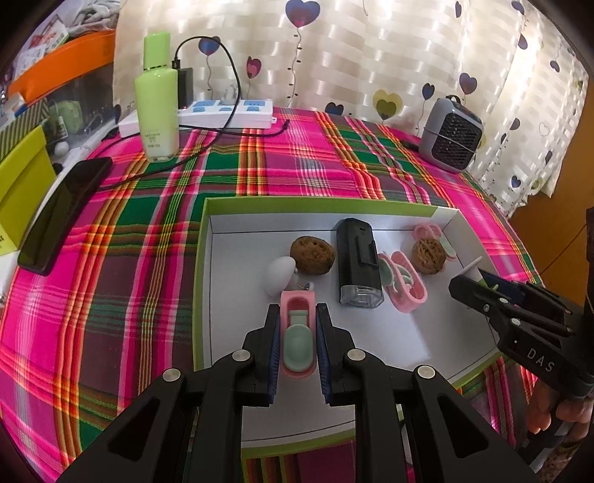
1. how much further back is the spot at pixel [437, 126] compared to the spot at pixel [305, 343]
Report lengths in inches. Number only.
7.5
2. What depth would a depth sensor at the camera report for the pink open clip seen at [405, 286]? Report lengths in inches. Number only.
5.7
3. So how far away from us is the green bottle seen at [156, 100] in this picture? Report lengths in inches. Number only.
6.4
